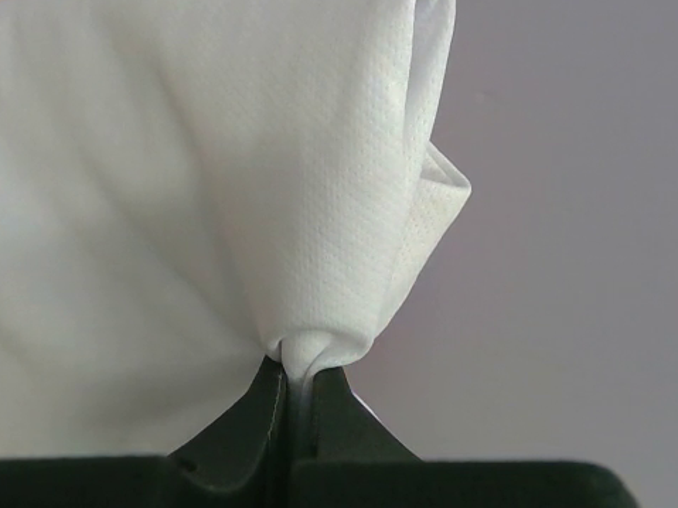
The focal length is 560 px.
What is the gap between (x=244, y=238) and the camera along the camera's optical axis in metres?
0.135

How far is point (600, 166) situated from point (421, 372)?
20.4 cm

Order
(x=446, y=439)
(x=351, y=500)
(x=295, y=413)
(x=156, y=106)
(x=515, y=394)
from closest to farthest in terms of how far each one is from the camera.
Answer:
(x=351, y=500) < (x=295, y=413) < (x=156, y=106) < (x=515, y=394) < (x=446, y=439)

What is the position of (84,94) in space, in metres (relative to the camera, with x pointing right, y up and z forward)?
(-0.075, 0.047, 0.165)

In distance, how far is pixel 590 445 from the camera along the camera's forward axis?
14.20 inches

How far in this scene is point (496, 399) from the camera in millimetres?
401

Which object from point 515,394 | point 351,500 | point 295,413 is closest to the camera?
point 351,500

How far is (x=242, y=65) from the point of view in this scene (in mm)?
132

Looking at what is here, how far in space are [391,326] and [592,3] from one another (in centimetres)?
26.1

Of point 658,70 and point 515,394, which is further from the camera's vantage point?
point 515,394

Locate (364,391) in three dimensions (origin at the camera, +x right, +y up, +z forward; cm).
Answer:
(2.2, -12.1, 48.5)

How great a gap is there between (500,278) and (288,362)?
0.956 ft

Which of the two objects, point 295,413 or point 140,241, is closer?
point 295,413

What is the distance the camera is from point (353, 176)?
11.7cm

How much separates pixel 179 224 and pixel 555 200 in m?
0.264

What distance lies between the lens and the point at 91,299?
7.00 inches

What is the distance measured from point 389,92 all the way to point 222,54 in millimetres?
45

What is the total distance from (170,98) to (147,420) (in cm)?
10.3

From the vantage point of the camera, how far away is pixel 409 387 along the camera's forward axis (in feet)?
1.484

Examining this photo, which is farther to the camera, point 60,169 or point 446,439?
point 446,439

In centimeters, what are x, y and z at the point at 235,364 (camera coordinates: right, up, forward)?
(-3.2, -3.4, 16.8)

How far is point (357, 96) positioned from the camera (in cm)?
11.6

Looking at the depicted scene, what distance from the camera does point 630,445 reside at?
0.344 metres
